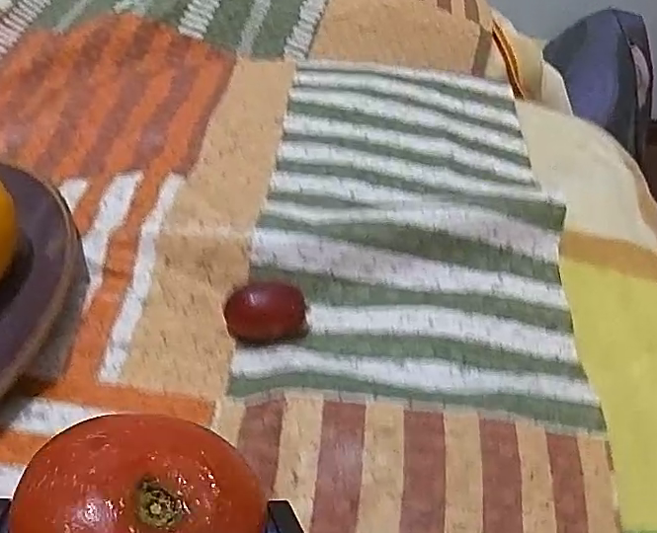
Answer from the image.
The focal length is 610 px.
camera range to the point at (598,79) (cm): 125.2
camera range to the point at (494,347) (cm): 21.4
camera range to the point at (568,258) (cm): 26.3
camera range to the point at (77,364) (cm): 18.2
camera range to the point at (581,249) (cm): 27.2
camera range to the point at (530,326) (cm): 22.5
